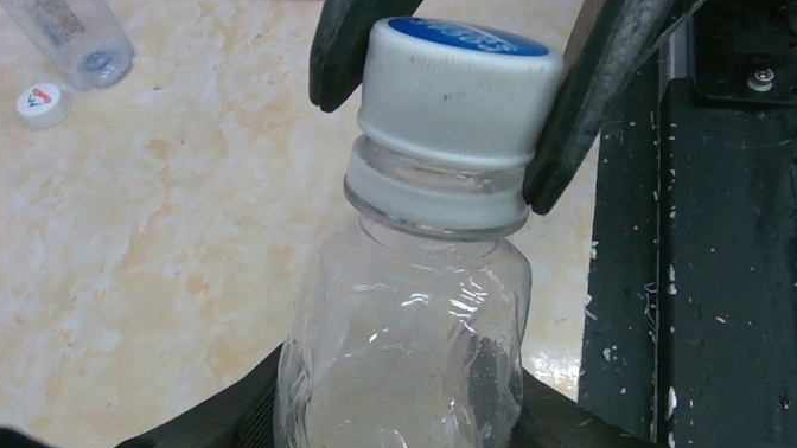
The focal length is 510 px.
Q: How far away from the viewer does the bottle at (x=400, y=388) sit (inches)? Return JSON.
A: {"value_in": 3}
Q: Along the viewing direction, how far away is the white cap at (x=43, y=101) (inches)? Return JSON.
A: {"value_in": 14}
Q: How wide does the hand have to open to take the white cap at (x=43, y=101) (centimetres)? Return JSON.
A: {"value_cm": 3}
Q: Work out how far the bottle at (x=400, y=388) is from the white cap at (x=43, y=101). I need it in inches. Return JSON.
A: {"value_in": 15}
